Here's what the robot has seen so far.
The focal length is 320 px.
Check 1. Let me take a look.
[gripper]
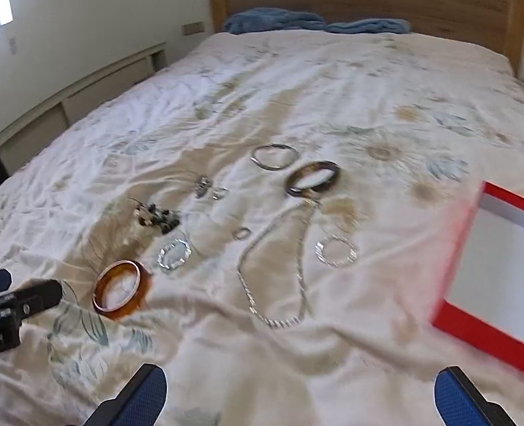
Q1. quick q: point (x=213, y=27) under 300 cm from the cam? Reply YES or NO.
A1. YES.

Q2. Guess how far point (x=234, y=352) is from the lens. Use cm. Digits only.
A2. 24.1

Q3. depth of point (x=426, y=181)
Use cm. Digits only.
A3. 38.4

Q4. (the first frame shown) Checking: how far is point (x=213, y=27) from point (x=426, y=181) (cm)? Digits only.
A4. 196.3

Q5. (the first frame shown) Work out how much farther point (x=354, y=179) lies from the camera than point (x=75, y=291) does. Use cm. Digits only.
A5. 8.8

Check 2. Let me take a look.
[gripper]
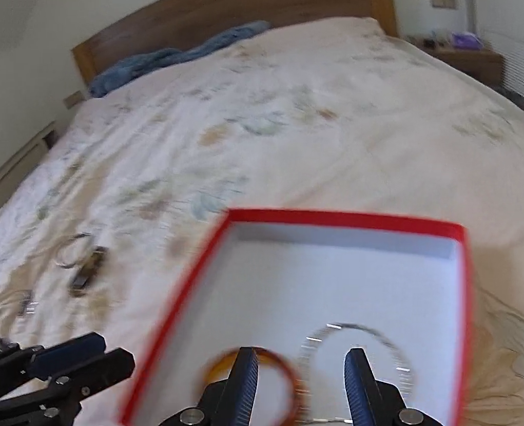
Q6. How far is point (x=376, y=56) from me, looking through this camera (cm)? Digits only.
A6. 84.9

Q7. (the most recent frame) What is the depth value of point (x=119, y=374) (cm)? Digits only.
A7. 14.8

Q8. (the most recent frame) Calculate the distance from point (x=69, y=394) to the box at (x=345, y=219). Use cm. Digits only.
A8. 22.3

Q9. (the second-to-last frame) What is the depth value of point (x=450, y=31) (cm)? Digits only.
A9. 133.6

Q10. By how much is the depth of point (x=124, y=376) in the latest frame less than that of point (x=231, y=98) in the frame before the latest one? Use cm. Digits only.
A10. 60.9

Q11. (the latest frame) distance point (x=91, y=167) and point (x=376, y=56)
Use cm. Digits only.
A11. 85.3

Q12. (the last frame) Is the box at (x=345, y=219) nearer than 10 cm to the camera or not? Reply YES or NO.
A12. NO.

